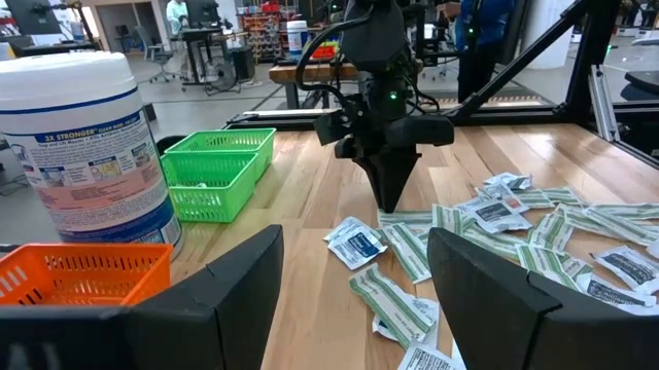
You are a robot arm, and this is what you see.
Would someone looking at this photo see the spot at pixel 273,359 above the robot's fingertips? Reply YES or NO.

NO.

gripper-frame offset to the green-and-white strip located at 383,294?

Right: 3.6 centimetres / down: 13.9 centimetres / forward: 15.6 centimetres.

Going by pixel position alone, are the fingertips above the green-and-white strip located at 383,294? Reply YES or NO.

YES.

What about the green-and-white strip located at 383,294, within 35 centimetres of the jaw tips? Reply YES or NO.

YES.

